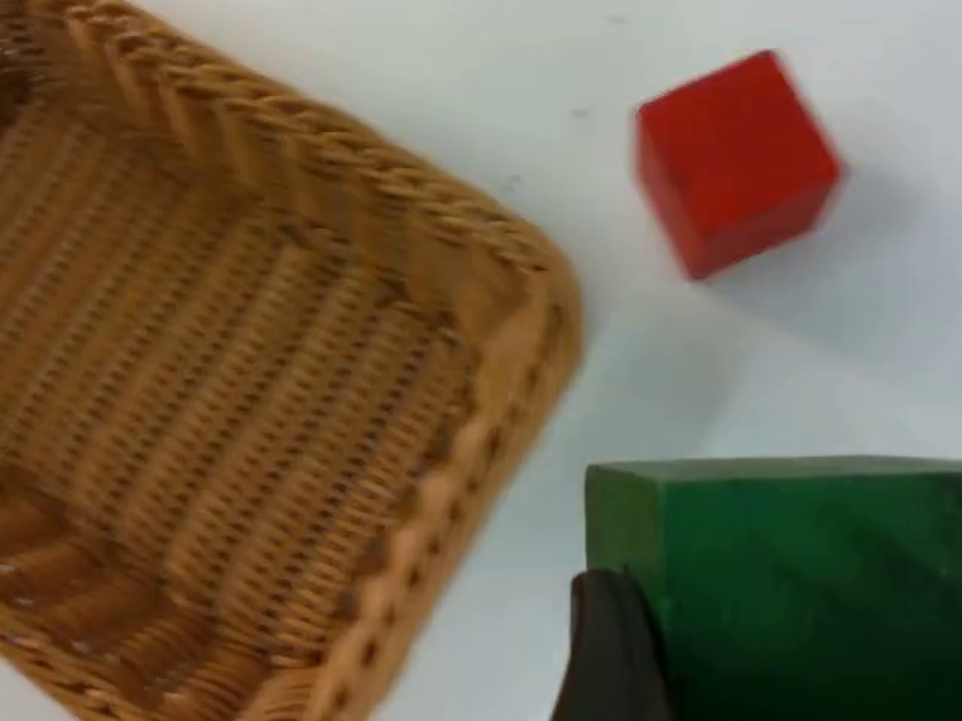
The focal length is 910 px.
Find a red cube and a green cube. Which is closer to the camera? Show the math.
Red cube: pixel (735, 158), depth ≈ 28.6 cm
Green cube: pixel (782, 586), depth ≈ 9.9 cm
Compare the depths: 9.9 < 28.6
Closer: green cube
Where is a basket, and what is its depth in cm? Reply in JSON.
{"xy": [451, 284], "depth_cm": 31.1}
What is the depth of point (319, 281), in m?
0.34
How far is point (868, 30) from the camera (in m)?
0.34
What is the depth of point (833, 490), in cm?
10.1
